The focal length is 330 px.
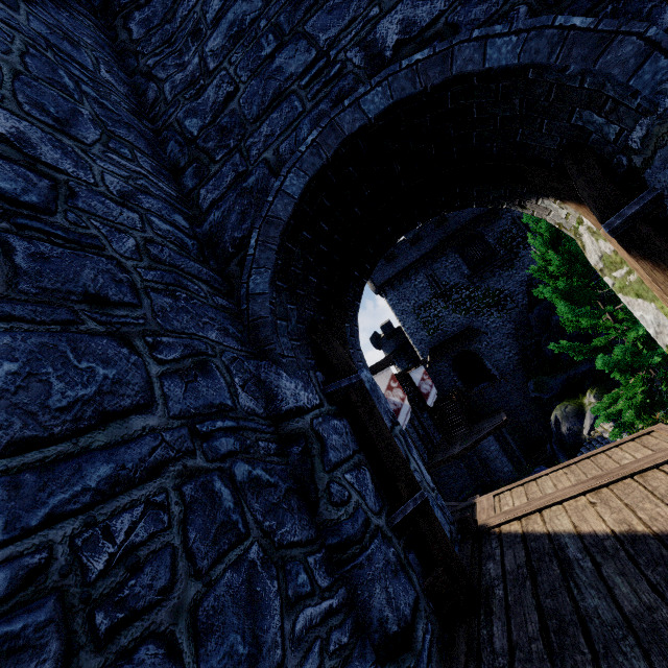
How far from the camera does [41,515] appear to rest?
1157 mm

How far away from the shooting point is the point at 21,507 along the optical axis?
113 centimetres

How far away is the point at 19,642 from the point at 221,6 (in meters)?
4.81

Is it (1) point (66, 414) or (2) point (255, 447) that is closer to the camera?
(1) point (66, 414)

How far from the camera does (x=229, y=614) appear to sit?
1.49 m

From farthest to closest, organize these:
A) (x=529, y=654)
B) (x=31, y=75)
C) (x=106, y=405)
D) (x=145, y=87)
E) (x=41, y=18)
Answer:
(x=145, y=87) → (x=41, y=18) → (x=31, y=75) → (x=529, y=654) → (x=106, y=405)

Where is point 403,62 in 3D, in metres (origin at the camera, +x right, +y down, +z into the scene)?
(0.51, -1.99, 2.44)

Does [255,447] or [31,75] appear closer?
[255,447]

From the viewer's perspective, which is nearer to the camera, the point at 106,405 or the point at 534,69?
the point at 106,405

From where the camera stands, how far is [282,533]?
78.7 inches

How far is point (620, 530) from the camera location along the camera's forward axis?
103 inches

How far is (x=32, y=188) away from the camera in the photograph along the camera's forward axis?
74.2 inches

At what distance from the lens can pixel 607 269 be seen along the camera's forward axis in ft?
11.2

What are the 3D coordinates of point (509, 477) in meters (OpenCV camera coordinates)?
(11.61, 9.47, 22.05)

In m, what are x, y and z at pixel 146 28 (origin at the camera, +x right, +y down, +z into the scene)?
(-2.14, -3.48, 3.81)

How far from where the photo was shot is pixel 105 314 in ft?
5.99

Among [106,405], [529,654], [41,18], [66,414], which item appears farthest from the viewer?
[41,18]

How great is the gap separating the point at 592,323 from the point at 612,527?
922 cm

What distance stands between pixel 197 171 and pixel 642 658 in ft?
15.1

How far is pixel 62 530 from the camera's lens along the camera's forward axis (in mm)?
1180

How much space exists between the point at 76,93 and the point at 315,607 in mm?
4184

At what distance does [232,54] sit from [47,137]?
6.53ft

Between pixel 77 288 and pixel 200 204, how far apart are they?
176 cm
